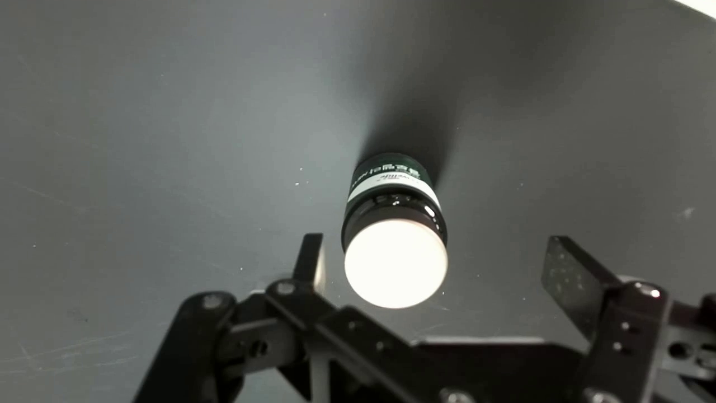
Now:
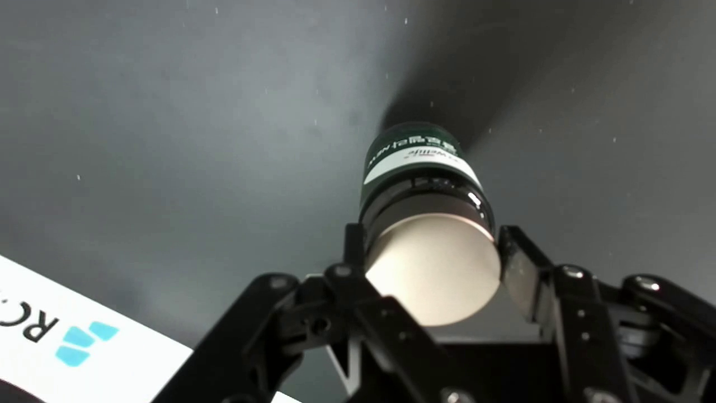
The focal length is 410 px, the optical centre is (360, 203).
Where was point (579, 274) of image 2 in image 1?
on the gripper
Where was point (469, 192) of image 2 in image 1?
moved
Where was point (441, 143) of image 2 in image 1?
moved
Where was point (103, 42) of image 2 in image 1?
hidden
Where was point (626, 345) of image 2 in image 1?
on the gripper
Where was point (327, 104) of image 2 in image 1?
hidden
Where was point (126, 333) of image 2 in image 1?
out of view
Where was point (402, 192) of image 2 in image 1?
moved
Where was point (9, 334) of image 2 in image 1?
out of view
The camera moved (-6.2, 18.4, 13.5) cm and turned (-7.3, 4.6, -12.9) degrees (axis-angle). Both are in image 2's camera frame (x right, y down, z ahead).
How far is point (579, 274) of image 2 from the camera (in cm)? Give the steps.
Same point in image 1: it moves with the camera, so can't triangulate
Depth by eye ≈ 12.2 cm
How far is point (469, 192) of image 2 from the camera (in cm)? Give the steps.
Same point in image 1: it moved, so can't triangulate
Depth by eye ≈ 17.6 cm
